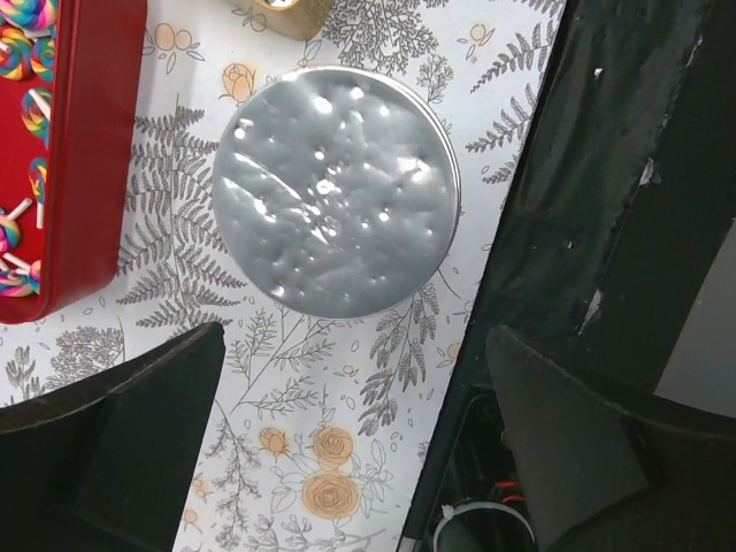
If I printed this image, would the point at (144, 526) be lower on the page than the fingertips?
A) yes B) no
A
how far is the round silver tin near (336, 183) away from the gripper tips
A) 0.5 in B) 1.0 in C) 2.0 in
C
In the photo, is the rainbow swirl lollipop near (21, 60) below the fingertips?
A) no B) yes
A
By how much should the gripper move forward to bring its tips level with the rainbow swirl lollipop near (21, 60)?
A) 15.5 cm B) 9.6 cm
A
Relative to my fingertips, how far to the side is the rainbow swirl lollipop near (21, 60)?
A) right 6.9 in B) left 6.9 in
B
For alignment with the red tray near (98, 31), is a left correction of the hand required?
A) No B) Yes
B
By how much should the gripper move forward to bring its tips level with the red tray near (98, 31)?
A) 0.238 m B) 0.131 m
B
